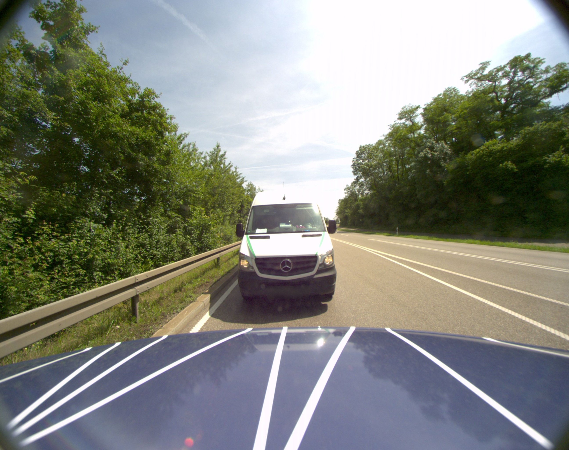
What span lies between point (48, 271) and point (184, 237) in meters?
5.49

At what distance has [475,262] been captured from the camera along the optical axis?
8029mm

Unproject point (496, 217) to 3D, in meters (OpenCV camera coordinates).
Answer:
(20.18, -0.92, 19.14)

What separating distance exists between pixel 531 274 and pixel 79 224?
487 inches

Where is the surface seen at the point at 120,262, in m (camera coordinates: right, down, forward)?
(-4.70, 0.99, 5.69)

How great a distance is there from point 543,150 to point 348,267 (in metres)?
22.0

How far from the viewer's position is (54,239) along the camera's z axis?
4.33 metres

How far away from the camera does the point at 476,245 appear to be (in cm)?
1274

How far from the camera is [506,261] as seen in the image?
7.90 metres

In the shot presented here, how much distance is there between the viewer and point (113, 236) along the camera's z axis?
18.5ft

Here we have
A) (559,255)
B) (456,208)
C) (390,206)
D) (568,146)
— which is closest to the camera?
(559,255)

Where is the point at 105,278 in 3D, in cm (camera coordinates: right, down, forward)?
(-498, 143, 553)

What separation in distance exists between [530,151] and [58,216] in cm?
2947

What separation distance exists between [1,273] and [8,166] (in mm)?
2141

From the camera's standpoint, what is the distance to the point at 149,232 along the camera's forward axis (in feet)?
23.4

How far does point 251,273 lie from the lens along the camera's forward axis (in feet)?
11.3

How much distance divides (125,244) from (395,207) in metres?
40.8

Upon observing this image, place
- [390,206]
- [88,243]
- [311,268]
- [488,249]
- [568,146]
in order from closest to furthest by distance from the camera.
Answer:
[311,268] → [88,243] → [488,249] → [568,146] → [390,206]

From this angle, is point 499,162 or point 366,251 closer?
point 366,251

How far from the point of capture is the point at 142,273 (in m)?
6.49

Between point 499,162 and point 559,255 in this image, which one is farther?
point 499,162

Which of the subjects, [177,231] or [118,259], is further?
[177,231]

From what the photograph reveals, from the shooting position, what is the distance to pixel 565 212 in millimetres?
14533
